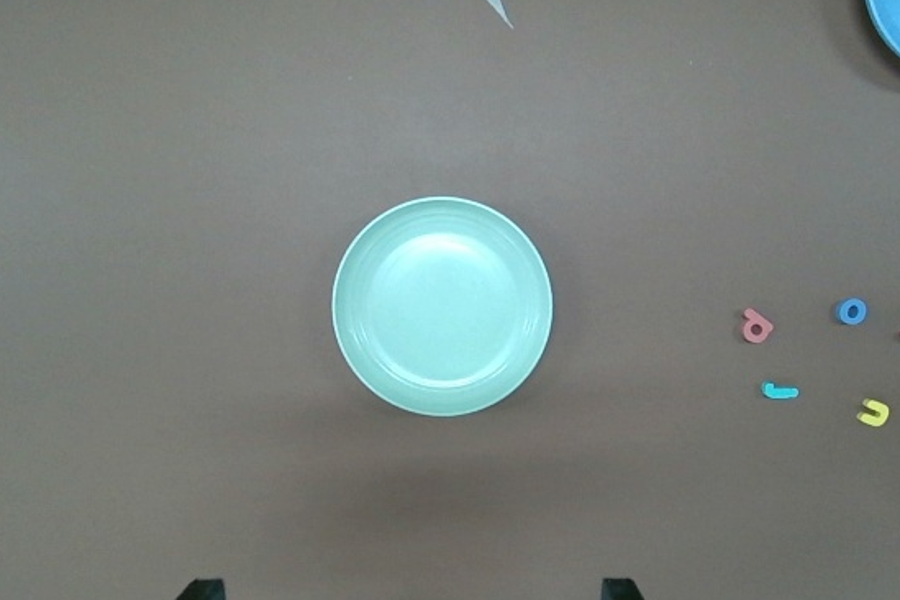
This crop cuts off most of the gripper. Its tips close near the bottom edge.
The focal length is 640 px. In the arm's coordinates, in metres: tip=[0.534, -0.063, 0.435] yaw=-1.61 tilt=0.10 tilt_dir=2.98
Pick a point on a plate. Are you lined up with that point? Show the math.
Plate: at (441, 304)
Spot straight below the gripper: (450, 333)
Error right in the picture ≈ -0.007 m
Error up in the picture ≈ 0.028 m
Picture right, in the arm's axes = (cos(yaw), sin(yaw)) = (cos(-1.61), sin(-1.61)) = (-0.039, -0.999)
Picture up, in the arm's axes = (-sin(yaw), cos(yaw)) = (0.999, -0.039)
Move = error right * picture right + error up * picture up = -0.007 * (-0.039, -0.999) + 0.028 * (0.999, -0.039) = (0.028, 0.006) m
Goal = tip + move = (0.534, -0.063) + (0.028, 0.006) = (0.562, -0.057) m
Distance to move = sqrt(0.028^2 + 0.006^2) = 0.029 m
Lined up (within 0.02 m)? 0.029 >= 0.02, so no
